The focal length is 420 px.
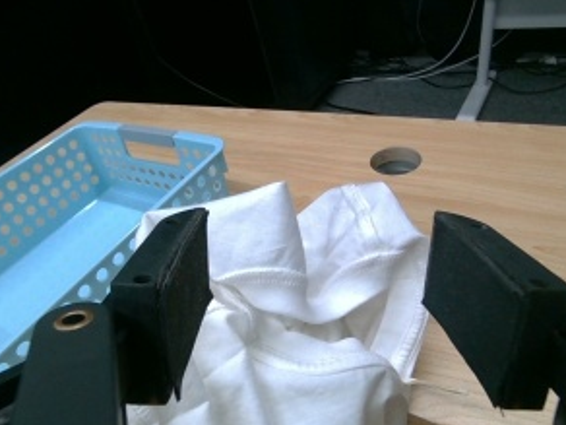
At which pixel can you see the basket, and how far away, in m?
(16,233), 0.414 m

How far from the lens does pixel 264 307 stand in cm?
20.2

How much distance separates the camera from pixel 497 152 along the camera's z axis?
401 millimetres

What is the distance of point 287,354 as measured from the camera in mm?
208

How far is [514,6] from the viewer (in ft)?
4.938

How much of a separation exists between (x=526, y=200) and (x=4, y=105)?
4.529ft

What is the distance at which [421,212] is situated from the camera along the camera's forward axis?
360mm

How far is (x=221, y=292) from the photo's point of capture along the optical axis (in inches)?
8.05

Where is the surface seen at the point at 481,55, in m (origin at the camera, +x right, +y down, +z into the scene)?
(0.764, -0.605, 1.616)

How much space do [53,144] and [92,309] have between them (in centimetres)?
42.6

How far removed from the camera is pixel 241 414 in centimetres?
18.5

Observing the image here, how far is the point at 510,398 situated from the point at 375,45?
2.151 metres

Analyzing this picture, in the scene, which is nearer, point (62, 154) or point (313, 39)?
point (62, 154)

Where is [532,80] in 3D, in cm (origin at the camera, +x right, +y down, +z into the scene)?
(101.4, -53.7, 170.9)

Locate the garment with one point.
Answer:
(307, 299)

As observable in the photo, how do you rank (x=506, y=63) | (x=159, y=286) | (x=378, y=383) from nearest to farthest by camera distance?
(x=159, y=286)
(x=378, y=383)
(x=506, y=63)

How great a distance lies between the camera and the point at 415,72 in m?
1.907

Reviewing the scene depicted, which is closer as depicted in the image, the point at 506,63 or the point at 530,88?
the point at 530,88

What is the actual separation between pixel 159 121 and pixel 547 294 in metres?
0.606
